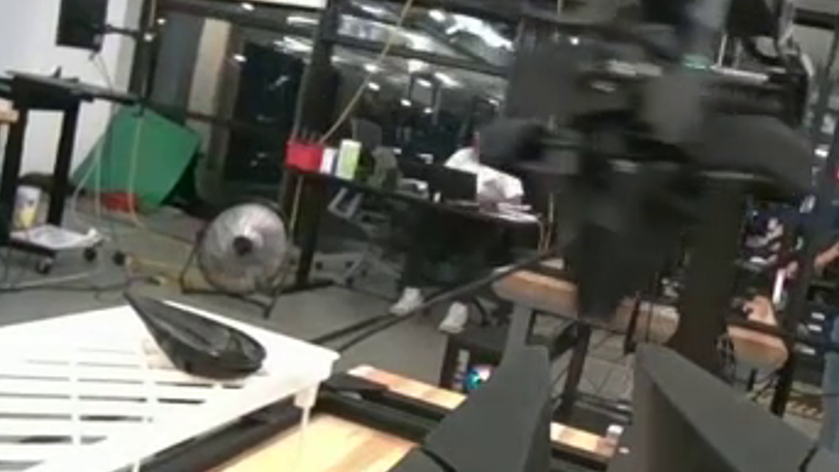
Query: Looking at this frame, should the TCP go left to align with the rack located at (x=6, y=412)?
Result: Yes.
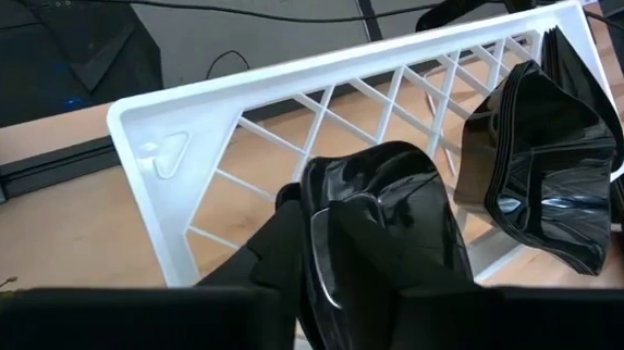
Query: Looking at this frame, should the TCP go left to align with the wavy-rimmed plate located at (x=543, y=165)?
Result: No.
